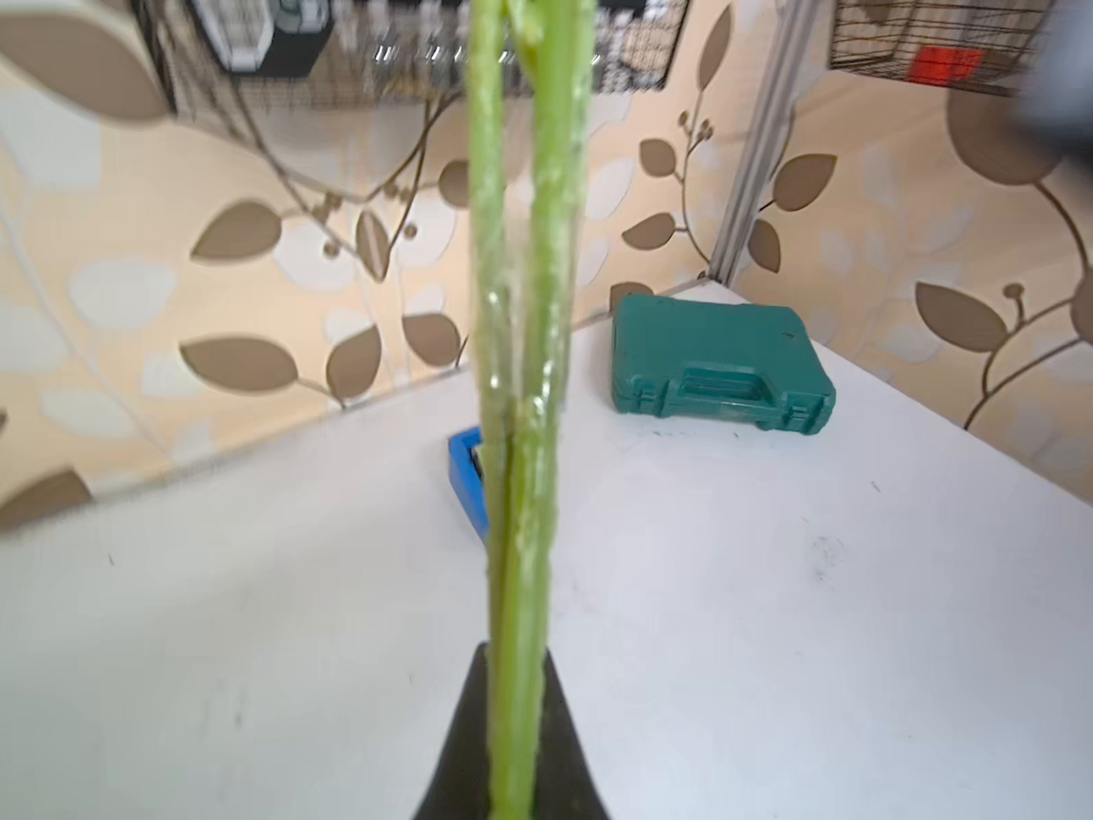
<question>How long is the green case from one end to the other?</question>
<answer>About 24.4 cm.</answer>
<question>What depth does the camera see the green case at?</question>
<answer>The camera is 54.4 cm from the green case.</answer>
